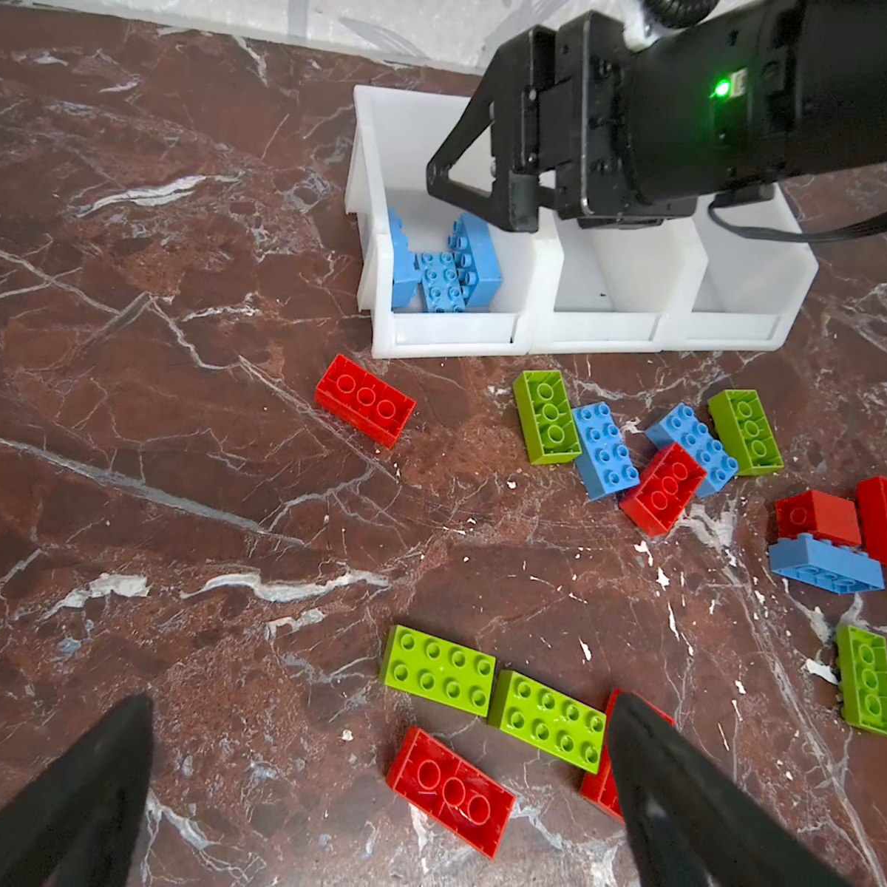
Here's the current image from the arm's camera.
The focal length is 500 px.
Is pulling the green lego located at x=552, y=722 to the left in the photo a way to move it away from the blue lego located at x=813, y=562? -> Yes.
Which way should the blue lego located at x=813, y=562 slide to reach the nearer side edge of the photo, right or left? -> Right.
